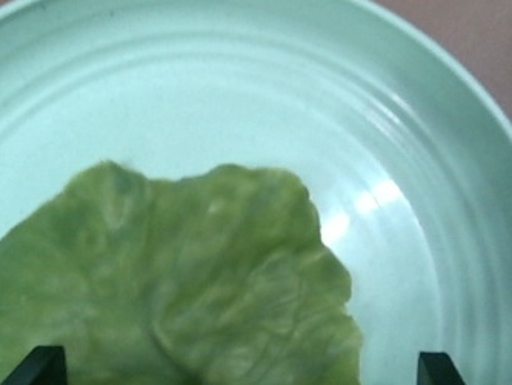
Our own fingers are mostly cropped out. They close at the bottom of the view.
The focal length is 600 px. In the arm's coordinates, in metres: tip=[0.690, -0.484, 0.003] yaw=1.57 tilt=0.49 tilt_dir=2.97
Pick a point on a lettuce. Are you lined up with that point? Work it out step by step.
Lettuce: at (166, 364)
Spot straight below the gripper: (242, 380)
Gap right in the picture ≈ -0.020 m
Gap up in the picture ≈ 0.004 m
Picture right, in the arm's axes = (cos(yaw), sin(yaw)) = (cos(1.57), sin(1.57)) = (0.001, 1.000)
Picture up, in the arm's axes = (-sin(yaw), cos(yaw)) = (-1.000, 0.001)
Move = gap right × picture right + gap up × picture up = -0.020 × (0.001, 1.000) + 0.004 × (-1.000, 0.001) = (-0.004, -0.020) m
New position = tip + move = (0.690, -0.484) + (-0.004, -0.020) = (0.686, -0.504) m
Length of the move = √((-0.004)² + (-0.020)²) = 0.02040 m
Lined up (within 0.02 m)? 0.02040 ≥ 0.02, so no
